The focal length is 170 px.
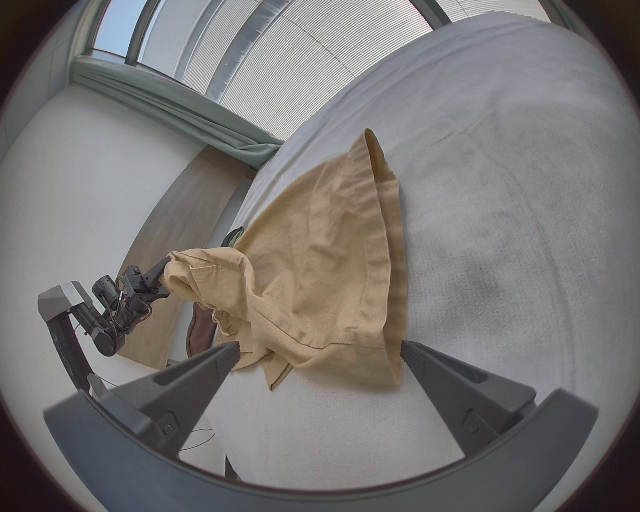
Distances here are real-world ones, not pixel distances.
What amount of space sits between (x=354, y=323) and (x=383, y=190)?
4.06 inches

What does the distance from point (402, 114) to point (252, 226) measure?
0.305 metres

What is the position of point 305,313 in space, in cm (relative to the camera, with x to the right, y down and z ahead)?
(-1.3, 5.3, 15.6)

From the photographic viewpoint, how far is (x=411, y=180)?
145mm

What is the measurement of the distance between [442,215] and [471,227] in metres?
0.025

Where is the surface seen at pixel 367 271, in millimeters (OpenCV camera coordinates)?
(33, 10, 116)

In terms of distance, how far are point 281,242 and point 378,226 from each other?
160mm

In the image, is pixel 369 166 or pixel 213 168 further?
pixel 213 168

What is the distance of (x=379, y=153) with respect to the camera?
0.481 feet

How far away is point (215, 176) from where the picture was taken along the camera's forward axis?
3.417ft

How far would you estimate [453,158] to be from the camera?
115 mm

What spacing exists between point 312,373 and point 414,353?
0.105 m

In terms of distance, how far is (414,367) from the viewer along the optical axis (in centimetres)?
7.4

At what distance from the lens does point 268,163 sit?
42.06 inches

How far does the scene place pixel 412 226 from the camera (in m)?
0.128

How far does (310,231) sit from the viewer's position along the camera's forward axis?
170mm

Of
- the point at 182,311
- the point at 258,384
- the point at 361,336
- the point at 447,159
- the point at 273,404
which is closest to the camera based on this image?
the point at 361,336

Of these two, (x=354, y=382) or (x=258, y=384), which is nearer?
(x=354, y=382)

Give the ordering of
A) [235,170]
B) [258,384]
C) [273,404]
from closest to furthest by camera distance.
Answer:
[273,404] → [258,384] → [235,170]

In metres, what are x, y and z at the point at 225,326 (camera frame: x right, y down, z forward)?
(-0.199, 0.148, 0.324)

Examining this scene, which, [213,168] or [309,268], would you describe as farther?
[213,168]

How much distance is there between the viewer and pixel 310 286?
15.9 cm

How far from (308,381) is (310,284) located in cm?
9.4
